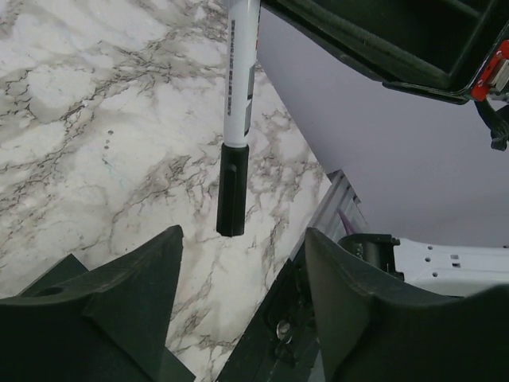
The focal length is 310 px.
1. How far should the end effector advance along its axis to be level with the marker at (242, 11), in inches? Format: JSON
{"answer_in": 1.0}
